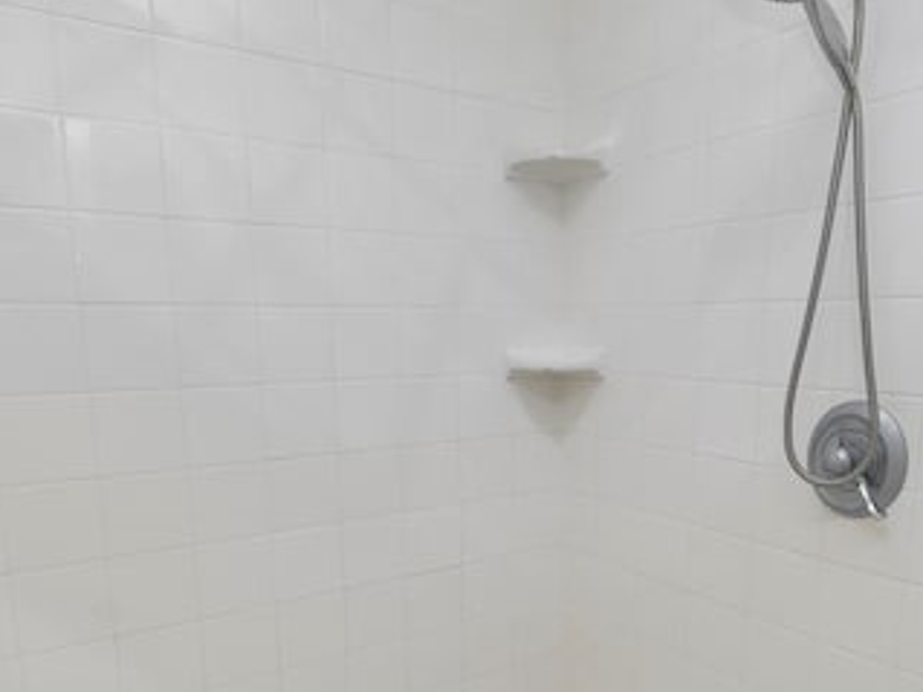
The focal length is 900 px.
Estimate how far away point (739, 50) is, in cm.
143.1
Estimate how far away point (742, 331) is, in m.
1.488
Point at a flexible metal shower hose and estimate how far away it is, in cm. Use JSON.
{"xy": [860, 259], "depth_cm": 125.1}
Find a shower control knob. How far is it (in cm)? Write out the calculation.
Position in the image: (846, 458)
Opposite edges: (843, 403), (872, 516)
Span in the image = sqrt((872 - 843)**2 + (516 - 403)**2) = 117 px
Real span ~ 17.2 cm
Depth = focal length * real span / span in the image = 900 * 17.2 / 117 = 132.3 cm
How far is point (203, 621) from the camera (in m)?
1.541
